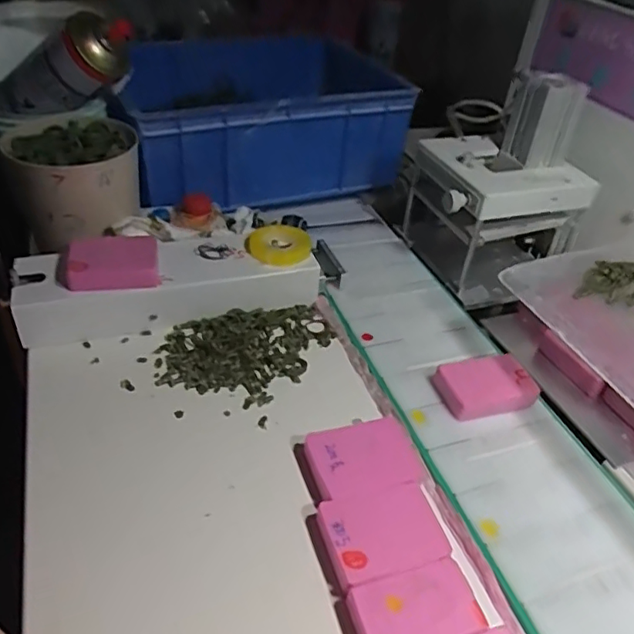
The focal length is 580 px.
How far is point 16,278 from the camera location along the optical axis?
468 millimetres

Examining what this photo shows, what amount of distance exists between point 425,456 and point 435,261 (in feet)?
1.145

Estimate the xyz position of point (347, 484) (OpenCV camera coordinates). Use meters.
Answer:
(0.020, 0.110, 0.379)

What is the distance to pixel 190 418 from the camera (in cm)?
43.9

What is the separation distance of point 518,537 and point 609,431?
151mm

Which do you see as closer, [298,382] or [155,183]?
[298,382]

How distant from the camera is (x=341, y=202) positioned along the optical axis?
74.1 centimetres

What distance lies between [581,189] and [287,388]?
1.091ft

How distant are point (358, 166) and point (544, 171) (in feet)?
0.764

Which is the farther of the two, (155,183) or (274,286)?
(155,183)

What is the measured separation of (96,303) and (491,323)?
0.365m

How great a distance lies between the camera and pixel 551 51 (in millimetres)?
617

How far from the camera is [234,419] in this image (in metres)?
0.439

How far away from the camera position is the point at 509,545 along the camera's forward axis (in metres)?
0.361

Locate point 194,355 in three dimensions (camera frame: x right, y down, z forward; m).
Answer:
(-0.101, 0.032, 0.477)

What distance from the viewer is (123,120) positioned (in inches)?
22.06

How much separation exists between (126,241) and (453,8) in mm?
1002

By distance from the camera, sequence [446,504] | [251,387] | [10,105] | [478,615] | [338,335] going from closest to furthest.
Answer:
1. [478,615]
2. [446,504]
3. [251,387]
4. [338,335]
5. [10,105]

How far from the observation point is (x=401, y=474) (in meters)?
0.389

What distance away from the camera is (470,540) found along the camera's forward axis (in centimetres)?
36.5

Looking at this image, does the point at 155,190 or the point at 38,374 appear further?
the point at 155,190

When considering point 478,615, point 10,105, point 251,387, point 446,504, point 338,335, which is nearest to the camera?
point 478,615

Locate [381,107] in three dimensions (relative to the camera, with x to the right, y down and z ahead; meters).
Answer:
(0.075, -0.243, 0.671)
